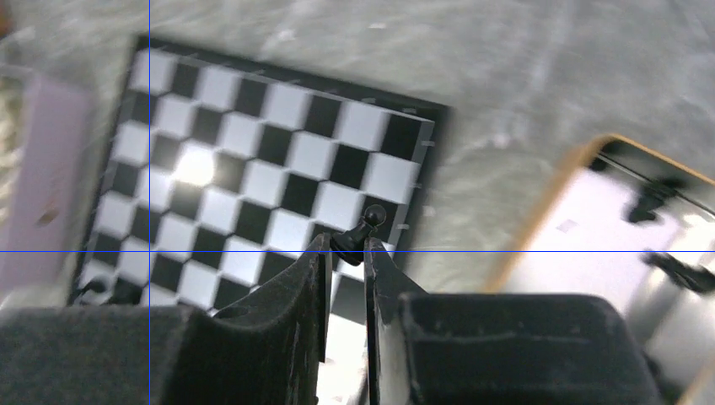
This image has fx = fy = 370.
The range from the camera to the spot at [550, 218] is 26 centimeters.
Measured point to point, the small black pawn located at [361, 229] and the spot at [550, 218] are 18 centimeters apart.
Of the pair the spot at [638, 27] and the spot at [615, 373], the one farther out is the spot at [638, 27].
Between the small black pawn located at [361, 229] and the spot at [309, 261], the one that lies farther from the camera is the small black pawn located at [361, 229].
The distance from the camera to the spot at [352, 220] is 28 centimeters.
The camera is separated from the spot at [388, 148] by 27 centimeters.
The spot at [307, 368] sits 8 centimeters from the camera.
